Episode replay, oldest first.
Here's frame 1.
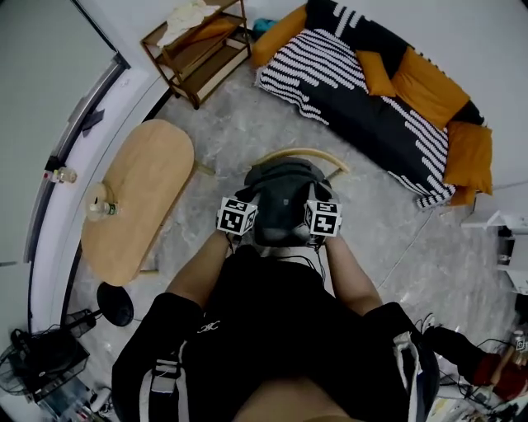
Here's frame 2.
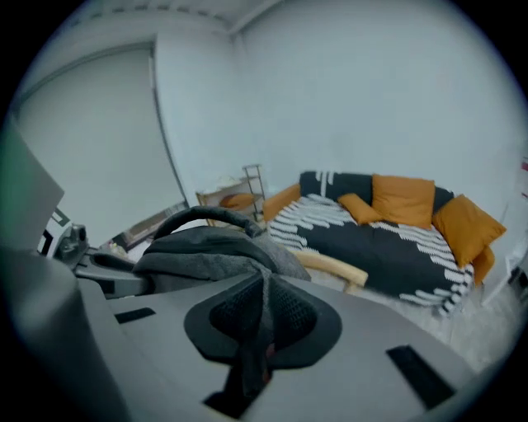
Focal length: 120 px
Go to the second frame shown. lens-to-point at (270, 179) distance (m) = 1.97
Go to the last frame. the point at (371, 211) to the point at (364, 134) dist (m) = 0.76
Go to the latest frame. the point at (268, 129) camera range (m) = 1.58
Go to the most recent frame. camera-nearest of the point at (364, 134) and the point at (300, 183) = point at (364, 134)
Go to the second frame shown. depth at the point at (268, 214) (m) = 1.23
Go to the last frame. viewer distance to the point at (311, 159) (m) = 1.41
